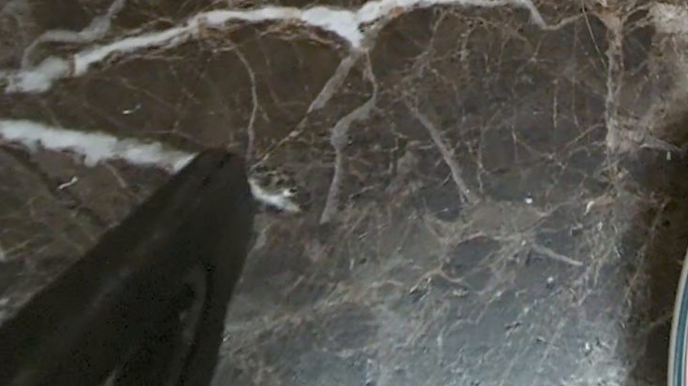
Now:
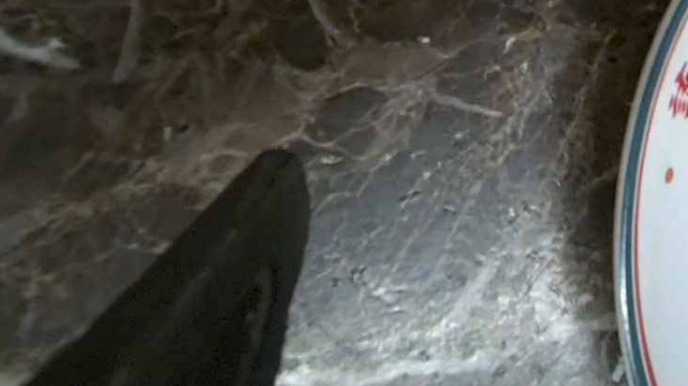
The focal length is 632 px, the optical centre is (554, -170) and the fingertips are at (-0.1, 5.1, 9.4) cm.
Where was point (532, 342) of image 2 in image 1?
out of view
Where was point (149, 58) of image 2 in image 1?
[344, 206]
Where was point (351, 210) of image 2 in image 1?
[471, 334]
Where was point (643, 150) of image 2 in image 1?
out of view
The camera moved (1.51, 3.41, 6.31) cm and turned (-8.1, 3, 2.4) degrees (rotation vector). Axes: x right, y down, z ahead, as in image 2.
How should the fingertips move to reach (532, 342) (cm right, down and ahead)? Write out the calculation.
In image 1: out of view, so can't triangulate
Estimated depth ≈ 14.9 cm
Right of the camera ≈ -0.5 cm
Down from the camera ≈ 11.3 cm
From the fingertips = (right, down, depth) - fingertips = (-0.5, 11.3, 14.9) - (-0.1, 5.1, 9.4) = (-0.4, 6.2, 5.5) cm
Between the fingers? no
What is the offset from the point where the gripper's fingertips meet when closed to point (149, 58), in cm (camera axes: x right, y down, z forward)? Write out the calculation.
In image 1: (344, 206)
Lens distortion: small
Corrected for the turn = (344, 206) rotated by (8.1, -3, -2.4) degrees = (336, 107)
Shift in x = 336 - 149 = 187 px
Pixels from centre = 336 - 554 = -218 px
Depth = (focal length * move right - pixels from centre * move ahead) / shift = (632 * 1.51 - (-218) * 6.31) / 187 = (954.32 - (-1375.58)) / 187 = 2329.9 / 187 = 12.5 cm
Right of the camera ≈ -8.0 cm
Down from the camera ≈ 4.2 cm
From the fingertips = (right, down, depth) - fingertips = (-8.0, 4.2, 12.5) - (-0.1, 5.1, 9.4) = (-7.9, -0.9, 3.1) cm
Between the fingers? no
